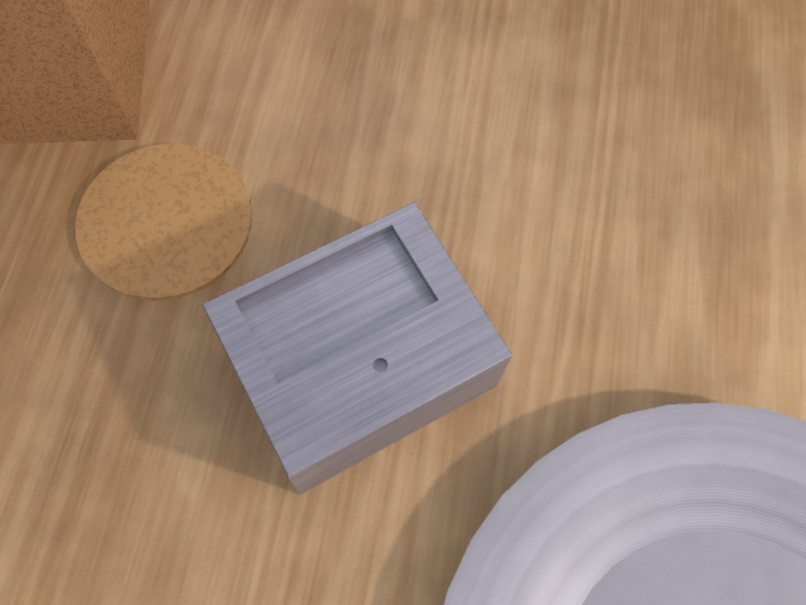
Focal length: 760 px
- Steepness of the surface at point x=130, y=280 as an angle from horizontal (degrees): 0
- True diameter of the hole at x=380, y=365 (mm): 7
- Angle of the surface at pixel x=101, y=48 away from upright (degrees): 0
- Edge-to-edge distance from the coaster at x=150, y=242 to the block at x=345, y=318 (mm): 32
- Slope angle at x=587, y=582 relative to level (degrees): 16
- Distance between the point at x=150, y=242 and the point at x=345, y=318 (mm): 129
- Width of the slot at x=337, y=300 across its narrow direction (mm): 44
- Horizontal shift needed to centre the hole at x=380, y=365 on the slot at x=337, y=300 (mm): 36
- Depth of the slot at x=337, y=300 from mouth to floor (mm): 6
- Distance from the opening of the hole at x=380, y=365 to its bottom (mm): 4
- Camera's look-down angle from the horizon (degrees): 68
